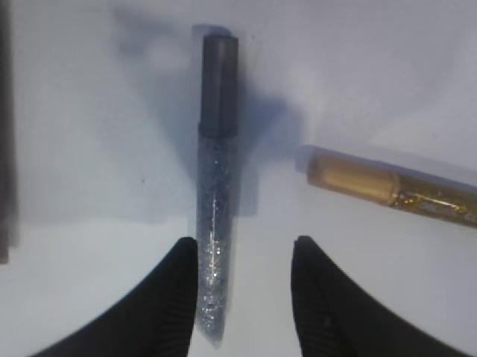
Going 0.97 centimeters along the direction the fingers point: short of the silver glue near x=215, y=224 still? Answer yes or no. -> yes
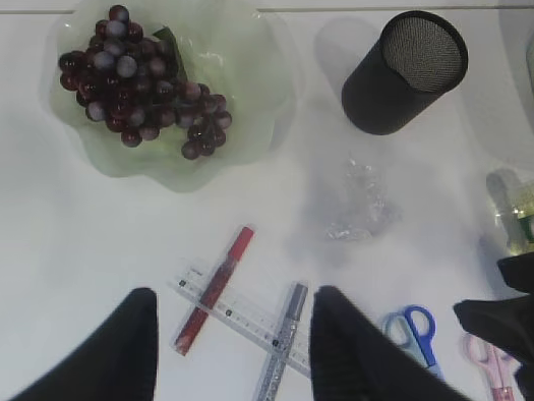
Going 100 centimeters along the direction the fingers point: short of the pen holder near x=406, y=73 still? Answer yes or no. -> no
